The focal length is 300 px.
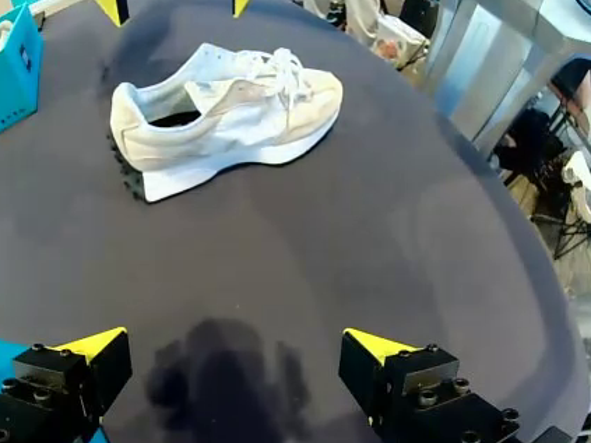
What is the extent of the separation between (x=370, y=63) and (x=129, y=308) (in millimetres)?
565

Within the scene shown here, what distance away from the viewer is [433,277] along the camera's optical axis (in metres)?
0.309

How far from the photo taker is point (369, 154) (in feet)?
1.239

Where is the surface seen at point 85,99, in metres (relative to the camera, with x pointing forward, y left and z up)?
(0.350, 0.320, 0.197)

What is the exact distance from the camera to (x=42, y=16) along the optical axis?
505 millimetres

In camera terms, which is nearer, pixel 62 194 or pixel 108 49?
pixel 62 194

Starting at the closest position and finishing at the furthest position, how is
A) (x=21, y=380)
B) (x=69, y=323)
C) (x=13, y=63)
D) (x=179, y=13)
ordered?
(x=21, y=380) → (x=69, y=323) → (x=13, y=63) → (x=179, y=13)

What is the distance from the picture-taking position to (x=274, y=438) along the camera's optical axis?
0.206m

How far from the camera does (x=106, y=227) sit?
0.265m

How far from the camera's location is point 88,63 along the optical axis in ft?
1.310

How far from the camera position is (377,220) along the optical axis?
0.330 metres

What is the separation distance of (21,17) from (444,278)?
0.845 metres

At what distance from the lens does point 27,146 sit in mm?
292

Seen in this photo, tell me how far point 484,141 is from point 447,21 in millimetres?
360

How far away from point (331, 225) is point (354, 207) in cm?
3.9

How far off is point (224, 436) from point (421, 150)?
42.9 cm

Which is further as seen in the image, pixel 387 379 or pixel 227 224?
pixel 227 224

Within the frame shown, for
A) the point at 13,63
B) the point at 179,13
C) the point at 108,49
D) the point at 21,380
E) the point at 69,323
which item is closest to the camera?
the point at 21,380

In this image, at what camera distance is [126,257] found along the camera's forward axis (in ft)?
0.835

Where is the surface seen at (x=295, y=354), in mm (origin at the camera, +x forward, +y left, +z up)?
(246, -4, -118)

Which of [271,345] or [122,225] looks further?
[122,225]

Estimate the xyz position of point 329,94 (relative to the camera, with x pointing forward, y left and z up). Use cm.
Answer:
(33.6, -4.6, 15.3)

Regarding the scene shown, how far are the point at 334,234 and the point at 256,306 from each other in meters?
0.112
